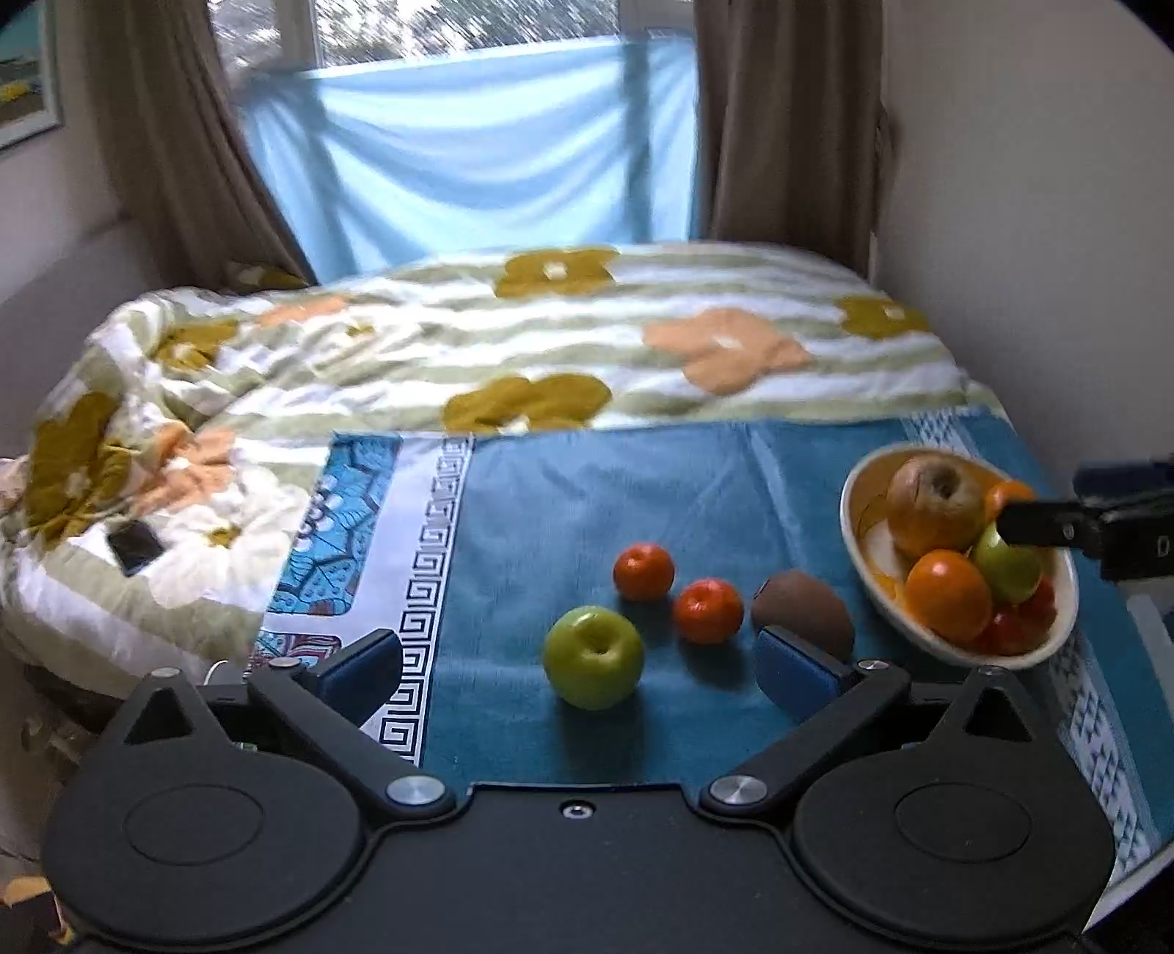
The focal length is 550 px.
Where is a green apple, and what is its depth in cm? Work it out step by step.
Position in the image: (593, 646)
Edges: (576, 708), (608, 610)
Size in pixels = sqrt((608 - 576)^2 + (708 - 610)^2) = 103 px
Real size: about 5.3 cm
Distance = focal length * real size / size in pixels = 550 * 5.3 / 103 = 28.3 cm
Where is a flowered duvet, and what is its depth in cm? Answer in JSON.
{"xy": [514, 346], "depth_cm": 95.8}
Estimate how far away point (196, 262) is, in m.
1.296
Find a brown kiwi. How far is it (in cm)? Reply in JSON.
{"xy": [800, 610], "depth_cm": 28.4}
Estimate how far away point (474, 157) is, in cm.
132.4
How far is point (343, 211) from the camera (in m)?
1.381
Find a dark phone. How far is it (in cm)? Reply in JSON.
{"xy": [136, 547], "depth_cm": 64.8}
